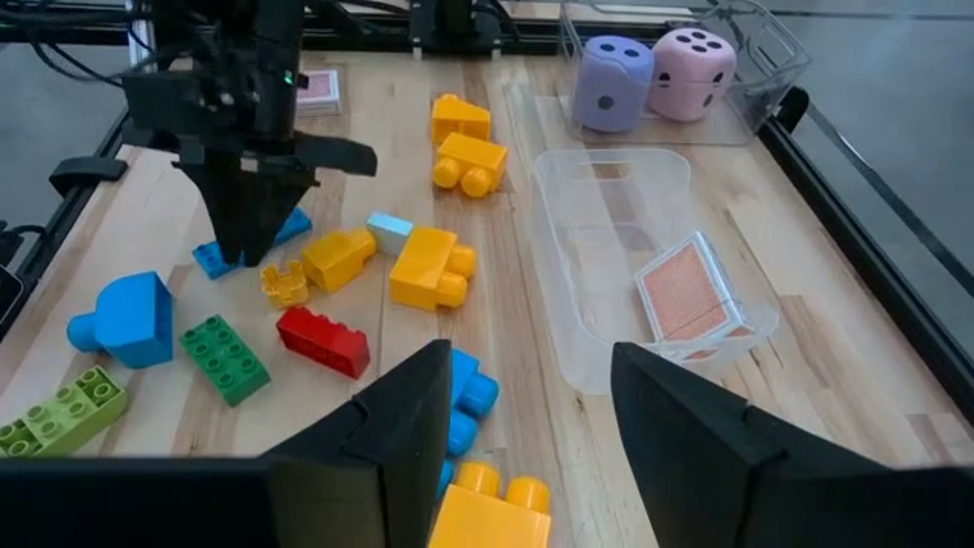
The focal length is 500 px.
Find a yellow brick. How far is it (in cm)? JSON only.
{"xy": [337, 256], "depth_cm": 39.9}
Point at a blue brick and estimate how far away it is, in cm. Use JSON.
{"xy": [127, 329], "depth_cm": 34.1}
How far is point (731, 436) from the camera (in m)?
0.065
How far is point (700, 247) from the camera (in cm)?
38.6
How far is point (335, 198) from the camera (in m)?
0.485
